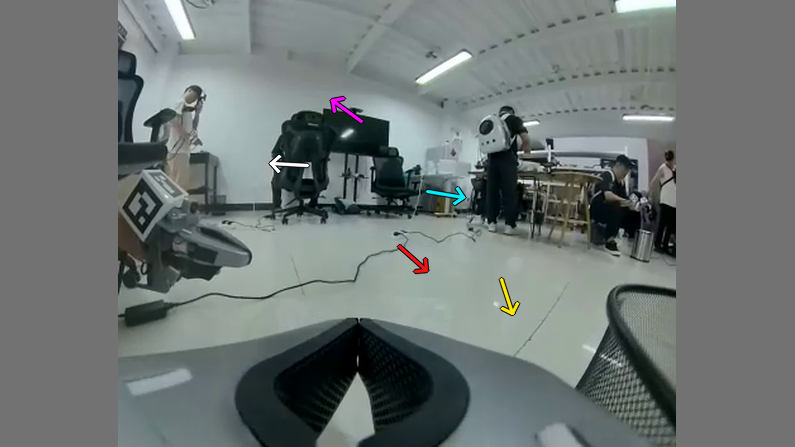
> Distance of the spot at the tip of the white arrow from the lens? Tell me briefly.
Somewhere near 2.62 meters.
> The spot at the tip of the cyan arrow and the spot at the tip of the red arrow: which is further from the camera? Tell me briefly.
I think the spot at the tip of the cyan arrow.
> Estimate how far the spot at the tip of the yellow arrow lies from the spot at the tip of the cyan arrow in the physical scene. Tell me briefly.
Looks like 5.03 meters.
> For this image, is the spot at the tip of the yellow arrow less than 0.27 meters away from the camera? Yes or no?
No
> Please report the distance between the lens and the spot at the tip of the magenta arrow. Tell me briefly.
It's 3.05 meters away.
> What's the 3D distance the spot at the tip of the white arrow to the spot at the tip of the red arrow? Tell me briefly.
It's about 3.03 meters.
